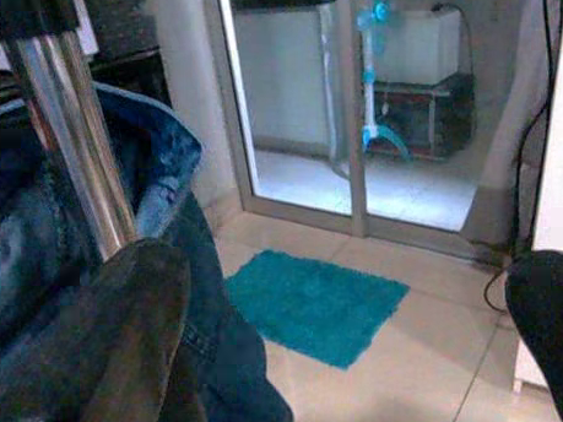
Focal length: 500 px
Tell me how far into the scene the spot at pixel column 380, row 345 sits, measured from the camera. Answer: The camera sees the spot at pixel column 380, row 345 at a depth of 109.8 centimeters.
Give the depth of the spot at pixel column 96, row 363 relative to the camera. Answer: The distance from the camera to the spot at pixel column 96, row 363 is 6.4 centimeters.
How far into the scene is the spot at pixel column 214, row 6, counting from the camera? Answer: The picture puts the spot at pixel column 214, row 6 at a depth of 149.3 centimeters.
